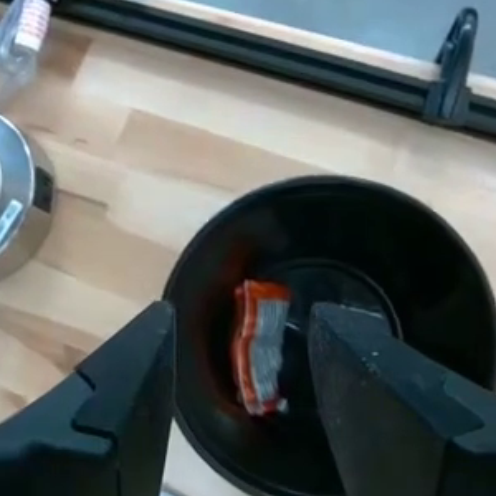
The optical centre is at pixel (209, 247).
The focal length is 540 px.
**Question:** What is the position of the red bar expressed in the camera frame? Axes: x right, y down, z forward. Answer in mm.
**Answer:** 32, 68, 332

